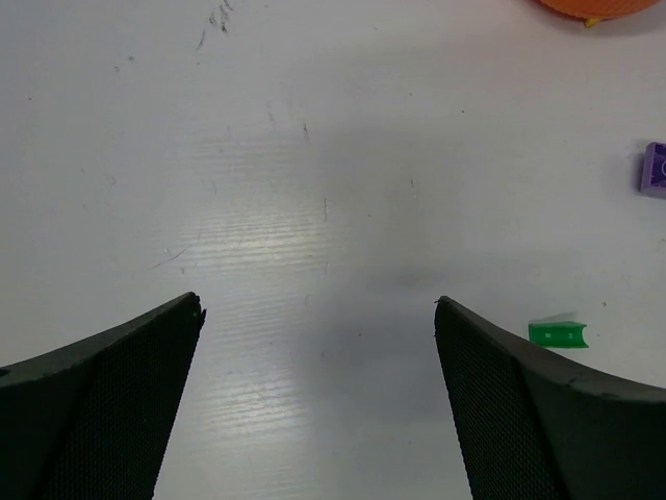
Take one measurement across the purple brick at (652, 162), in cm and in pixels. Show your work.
Physical span ≈ 3.7 cm
Edges: (652, 143), (652, 196)
Apparent span = 196 − 143 = 53 px
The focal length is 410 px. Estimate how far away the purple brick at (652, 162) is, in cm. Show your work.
Distance = focal length × physical span / apparent span = 410 × 3.7 / 53 = 28.6 cm
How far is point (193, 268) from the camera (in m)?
0.290
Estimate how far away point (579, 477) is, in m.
0.065
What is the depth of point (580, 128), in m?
0.295
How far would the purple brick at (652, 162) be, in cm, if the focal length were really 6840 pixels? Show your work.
Distance = focal length × physical span / apparent span = 6840 × 3.7 / 53 = 477.5 cm
